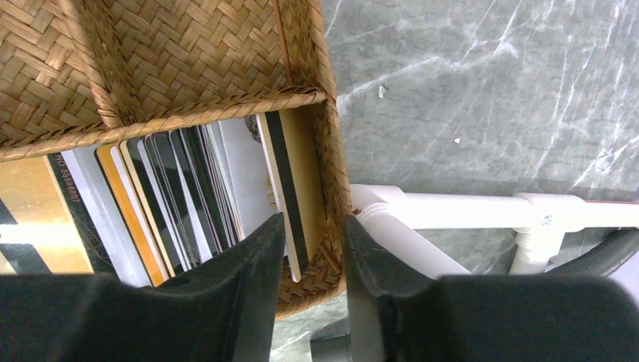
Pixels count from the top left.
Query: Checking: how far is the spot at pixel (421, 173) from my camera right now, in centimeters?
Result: 24.5 centimeters.
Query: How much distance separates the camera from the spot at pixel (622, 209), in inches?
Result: Maybe 12.3 inches.
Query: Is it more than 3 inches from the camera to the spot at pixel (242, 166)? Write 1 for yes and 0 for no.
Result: 1
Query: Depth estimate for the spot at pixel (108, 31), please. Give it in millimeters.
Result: The spot at pixel (108, 31) sits about 143 millimeters away.
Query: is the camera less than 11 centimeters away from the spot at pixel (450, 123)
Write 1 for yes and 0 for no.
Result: 0
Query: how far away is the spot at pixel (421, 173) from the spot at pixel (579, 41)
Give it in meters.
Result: About 0.174 meters apart.
